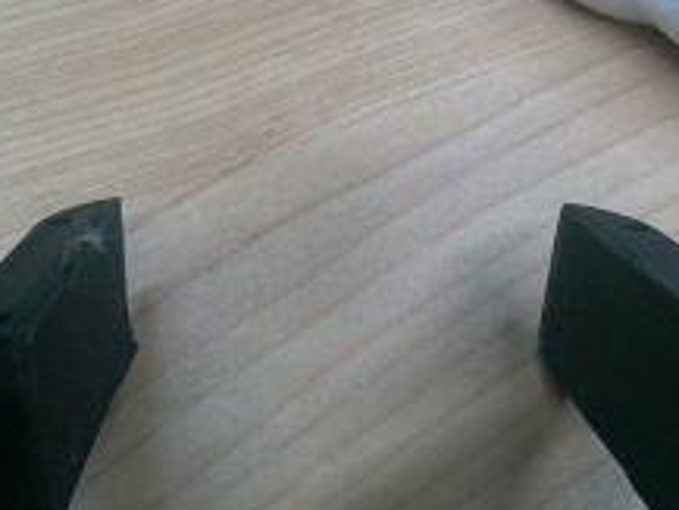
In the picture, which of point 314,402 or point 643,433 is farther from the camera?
point 314,402

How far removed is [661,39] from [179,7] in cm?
9.8

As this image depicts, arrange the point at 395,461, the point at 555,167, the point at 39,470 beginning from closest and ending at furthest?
the point at 39,470 < the point at 395,461 < the point at 555,167

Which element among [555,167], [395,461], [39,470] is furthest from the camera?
[555,167]

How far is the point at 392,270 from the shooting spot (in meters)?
0.113

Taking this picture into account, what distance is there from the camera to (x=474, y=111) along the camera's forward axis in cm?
12.9

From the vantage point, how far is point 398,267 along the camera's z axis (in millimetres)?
114

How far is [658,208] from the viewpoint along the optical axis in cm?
12.3

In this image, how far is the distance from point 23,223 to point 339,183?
5.5 cm

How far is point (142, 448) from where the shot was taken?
9.7cm

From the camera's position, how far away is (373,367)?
10.6 centimetres

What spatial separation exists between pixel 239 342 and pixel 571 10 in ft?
0.320

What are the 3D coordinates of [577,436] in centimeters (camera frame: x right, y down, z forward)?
(3.5, 2.7, 10.4)

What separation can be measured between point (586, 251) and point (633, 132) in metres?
0.056

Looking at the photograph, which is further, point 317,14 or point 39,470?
point 317,14

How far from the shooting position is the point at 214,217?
0.115 m

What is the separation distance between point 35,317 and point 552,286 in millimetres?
64

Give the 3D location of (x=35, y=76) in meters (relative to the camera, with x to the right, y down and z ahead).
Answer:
(-0.059, -0.034, 0.125)

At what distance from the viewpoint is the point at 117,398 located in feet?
0.328

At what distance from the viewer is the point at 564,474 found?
102 mm

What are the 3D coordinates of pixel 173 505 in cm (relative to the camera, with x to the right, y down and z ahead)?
(-2.3, 3.5, 9.5)
